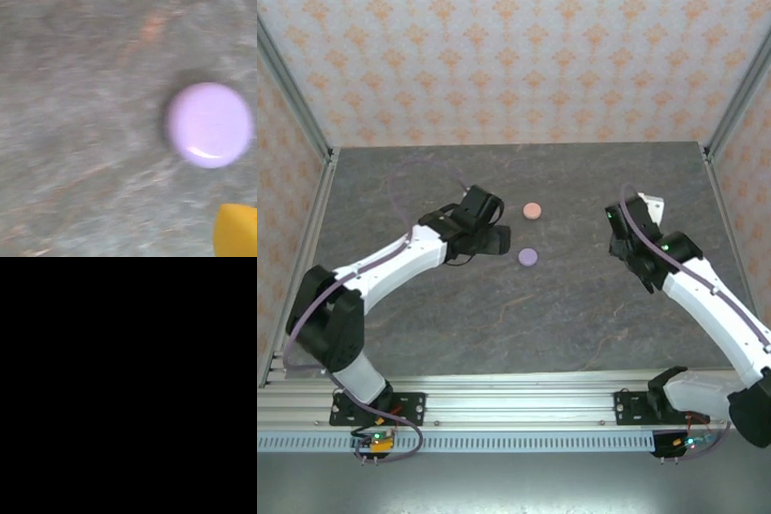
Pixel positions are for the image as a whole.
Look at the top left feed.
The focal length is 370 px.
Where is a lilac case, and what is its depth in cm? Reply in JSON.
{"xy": [209, 125], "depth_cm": 20.9}
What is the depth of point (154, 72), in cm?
22.7
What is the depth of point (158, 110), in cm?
22.5
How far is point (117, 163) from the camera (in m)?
0.218
